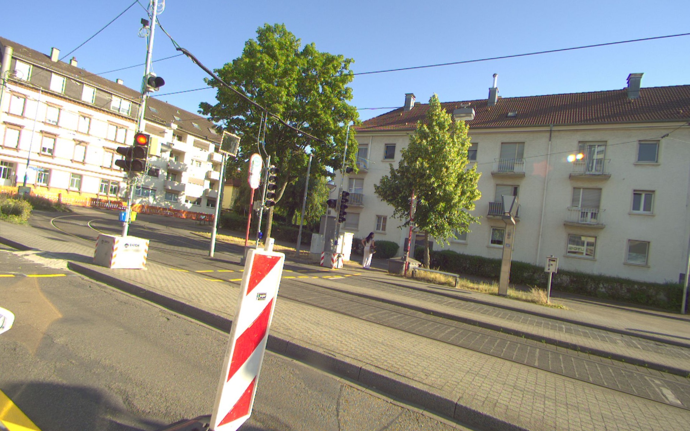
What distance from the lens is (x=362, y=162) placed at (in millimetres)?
30497

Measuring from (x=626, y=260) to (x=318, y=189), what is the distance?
30936mm

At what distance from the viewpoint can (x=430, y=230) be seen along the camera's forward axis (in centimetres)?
1552

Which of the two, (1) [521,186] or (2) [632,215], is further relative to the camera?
(1) [521,186]

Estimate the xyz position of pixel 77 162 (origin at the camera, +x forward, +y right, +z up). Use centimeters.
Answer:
(4101, -3116, 703)

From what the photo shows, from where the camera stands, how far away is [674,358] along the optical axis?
684 centimetres

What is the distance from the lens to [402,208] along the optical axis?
14926 mm

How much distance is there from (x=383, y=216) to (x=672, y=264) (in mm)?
18077

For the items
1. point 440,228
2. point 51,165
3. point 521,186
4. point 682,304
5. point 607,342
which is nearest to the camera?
point 607,342

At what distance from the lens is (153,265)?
28.9 ft

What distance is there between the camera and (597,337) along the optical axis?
8.60 meters

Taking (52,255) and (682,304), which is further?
(682,304)

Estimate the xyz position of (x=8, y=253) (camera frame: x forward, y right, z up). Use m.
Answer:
(7.71, -7.35, -0.59)

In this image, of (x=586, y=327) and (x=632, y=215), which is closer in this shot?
(x=586, y=327)

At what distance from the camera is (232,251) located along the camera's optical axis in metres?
16.5

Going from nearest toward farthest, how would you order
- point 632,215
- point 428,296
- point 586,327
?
point 586,327
point 428,296
point 632,215

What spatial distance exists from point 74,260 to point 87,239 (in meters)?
6.85

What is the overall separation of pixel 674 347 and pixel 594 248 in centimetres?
1516

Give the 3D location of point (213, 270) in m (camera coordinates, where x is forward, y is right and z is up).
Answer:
(9.99, -3.75, -1.24)

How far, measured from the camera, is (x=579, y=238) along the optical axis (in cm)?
2269

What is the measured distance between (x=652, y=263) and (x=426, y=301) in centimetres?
1828

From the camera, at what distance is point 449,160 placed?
13.6 m

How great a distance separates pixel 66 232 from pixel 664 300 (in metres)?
29.8
